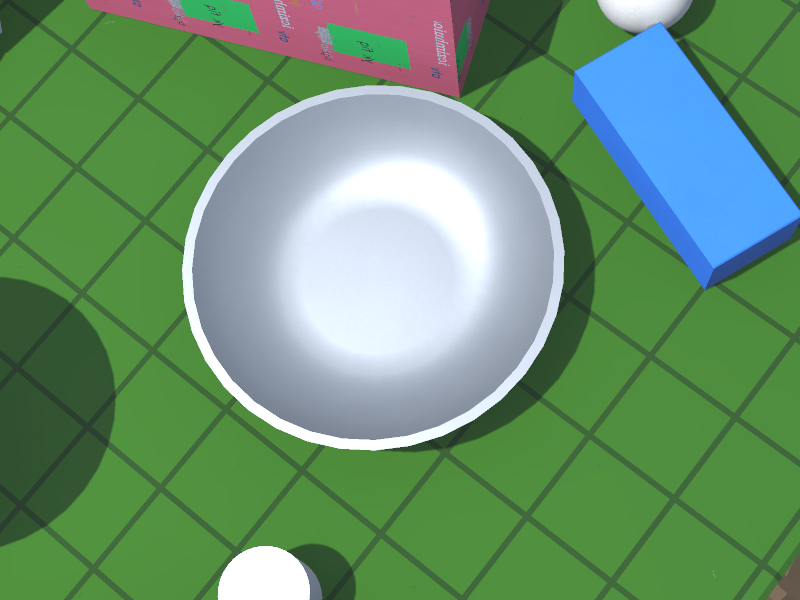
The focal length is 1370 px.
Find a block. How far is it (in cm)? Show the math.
Pixel: (684, 155)
Edge pixels: (612, 50), (757, 257)
Apparent size = √((757 - 612)² + (257 - 50)²) = 253 px
Actual size ≈ 7.7 cm
Depth = focal length · actual size / apparent size = 1370 · 7.7 / 253 = 41.7 cm
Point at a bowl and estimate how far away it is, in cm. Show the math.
Pixel: (373, 267)
Edge pixels: (182, 267), (563, 267)
Apparent size = 563 - 182 = 381 px
Actual size ≈ 11.3 cm
Depth = focal length · actual size / apparent size = 1370 · 11.3 / 381 = 40.6 cm
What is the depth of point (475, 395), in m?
0.395
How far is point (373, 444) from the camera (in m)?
0.388
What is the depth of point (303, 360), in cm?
41.6
